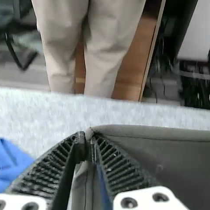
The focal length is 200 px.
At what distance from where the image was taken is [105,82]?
66.9cm

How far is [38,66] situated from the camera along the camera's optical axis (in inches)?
49.68

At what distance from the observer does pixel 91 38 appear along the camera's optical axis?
57.4 cm

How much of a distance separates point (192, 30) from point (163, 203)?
1.22m

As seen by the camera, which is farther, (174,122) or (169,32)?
(169,32)

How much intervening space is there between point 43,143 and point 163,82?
987mm

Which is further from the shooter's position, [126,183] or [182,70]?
[182,70]

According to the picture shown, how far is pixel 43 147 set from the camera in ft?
1.00

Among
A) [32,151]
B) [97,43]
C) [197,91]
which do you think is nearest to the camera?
[32,151]

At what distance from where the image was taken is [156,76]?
1.21m

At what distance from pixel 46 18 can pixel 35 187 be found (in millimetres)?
511

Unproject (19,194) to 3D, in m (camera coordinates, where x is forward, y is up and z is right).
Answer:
(0.076, -0.035, -0.033)

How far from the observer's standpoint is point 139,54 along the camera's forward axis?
2.530 feet

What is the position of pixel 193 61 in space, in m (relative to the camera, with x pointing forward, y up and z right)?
(1.229, 0.263, 0.530)

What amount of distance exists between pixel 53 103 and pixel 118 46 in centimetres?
29.5

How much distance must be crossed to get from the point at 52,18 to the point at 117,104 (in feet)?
1.00

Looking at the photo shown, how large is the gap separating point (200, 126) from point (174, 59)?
1.03m

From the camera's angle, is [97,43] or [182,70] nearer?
[97,43]

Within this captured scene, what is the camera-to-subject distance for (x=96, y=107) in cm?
35.9

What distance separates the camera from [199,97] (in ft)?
3.33

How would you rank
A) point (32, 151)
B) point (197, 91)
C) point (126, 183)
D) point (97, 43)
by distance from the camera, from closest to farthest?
point (126, 183), point (32, 151), point (97, 43), point (197, 91)

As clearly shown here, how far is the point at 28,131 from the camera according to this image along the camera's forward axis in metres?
0.33

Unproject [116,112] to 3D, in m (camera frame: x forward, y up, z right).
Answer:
(0.351, -0.013, 0.020)
